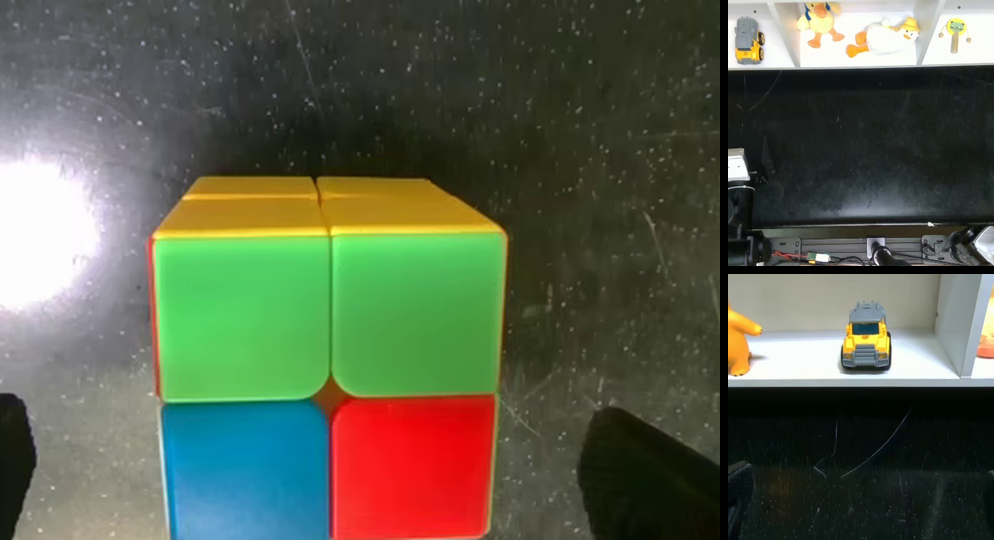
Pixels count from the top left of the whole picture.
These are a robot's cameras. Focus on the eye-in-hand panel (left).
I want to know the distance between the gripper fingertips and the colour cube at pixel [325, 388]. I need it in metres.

From the end effector fingertips to the colour cube at pixel [325, 388] it is 0.013 metres.

